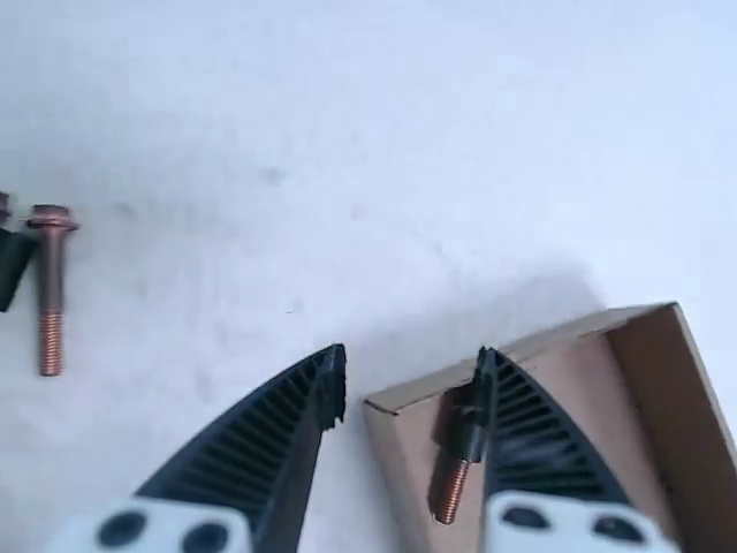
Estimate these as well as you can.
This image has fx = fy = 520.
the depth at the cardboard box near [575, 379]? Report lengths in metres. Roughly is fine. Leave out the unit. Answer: 0.27
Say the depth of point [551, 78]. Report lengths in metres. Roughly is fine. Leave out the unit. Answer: 0.29
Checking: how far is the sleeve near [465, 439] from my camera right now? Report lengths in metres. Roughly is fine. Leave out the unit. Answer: 0.25
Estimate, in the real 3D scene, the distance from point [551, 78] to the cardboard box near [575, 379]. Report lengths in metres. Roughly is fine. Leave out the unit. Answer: 0.17
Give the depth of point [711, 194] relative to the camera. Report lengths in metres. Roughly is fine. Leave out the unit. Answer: 0.31
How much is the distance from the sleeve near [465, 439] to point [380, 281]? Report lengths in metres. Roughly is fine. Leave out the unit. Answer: 0.09
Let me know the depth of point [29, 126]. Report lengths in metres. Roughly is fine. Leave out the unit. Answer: 0.23
